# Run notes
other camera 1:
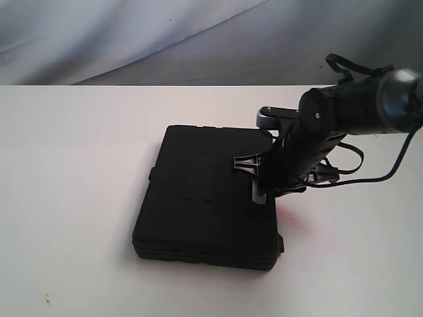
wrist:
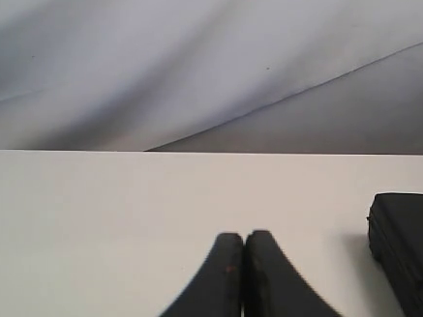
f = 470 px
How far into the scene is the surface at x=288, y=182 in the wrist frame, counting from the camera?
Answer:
635 mm
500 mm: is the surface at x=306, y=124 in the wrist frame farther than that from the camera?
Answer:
yes
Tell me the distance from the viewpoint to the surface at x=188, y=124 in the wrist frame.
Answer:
958 mm
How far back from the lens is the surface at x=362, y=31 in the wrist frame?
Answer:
916 mm
